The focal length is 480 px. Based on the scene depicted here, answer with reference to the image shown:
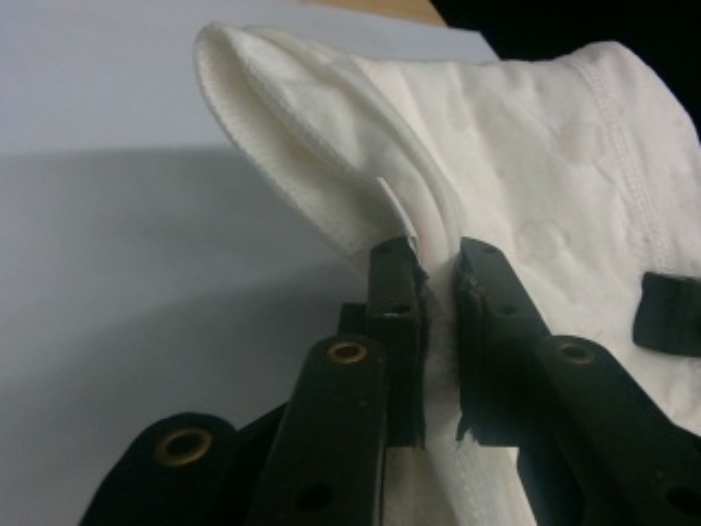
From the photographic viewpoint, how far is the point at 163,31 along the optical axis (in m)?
0.23

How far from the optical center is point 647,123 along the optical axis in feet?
0.51

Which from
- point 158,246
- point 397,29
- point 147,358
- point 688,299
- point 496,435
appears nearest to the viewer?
point 496,435

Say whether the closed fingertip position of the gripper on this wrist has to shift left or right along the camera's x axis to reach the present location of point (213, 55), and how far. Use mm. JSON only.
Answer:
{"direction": "left", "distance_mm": 45}

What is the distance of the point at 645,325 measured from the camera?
133mm

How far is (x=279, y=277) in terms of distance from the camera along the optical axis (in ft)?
0.64

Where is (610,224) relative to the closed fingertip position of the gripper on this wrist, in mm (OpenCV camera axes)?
(60, -19, 26)

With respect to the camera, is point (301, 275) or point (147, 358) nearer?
point (147, 358)

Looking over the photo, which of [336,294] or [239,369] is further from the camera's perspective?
[336,294]

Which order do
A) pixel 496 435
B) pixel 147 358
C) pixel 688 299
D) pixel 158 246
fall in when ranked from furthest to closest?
1. pixel 158 246
2. pixel 147 358
3. pixel 688 299
4. pixel 496 435

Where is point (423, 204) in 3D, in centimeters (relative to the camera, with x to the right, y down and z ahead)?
(1.5, -1.2, 9.7)

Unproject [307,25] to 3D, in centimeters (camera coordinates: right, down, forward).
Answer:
(-2.6, -14.8, 29.8)

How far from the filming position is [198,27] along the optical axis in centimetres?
24.9

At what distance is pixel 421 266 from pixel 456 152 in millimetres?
46

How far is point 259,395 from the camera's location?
0.549 ft

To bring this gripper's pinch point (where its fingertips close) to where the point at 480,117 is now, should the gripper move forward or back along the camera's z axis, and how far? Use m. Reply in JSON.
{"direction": "forward", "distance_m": 0.025}

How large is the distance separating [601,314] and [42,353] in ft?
0.53

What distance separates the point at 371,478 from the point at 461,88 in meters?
0.12

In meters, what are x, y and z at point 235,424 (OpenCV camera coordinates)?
(-0.037, 0.053, 0.159)

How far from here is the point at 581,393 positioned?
59 millimetres

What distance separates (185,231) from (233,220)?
2.1 centimetres

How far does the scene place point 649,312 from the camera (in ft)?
0.43

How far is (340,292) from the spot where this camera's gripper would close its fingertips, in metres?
0.10

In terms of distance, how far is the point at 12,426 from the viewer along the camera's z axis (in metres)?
0.13

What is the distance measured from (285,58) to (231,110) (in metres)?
0.01

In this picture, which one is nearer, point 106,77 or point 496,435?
point 496,435

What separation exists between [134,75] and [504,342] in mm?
204
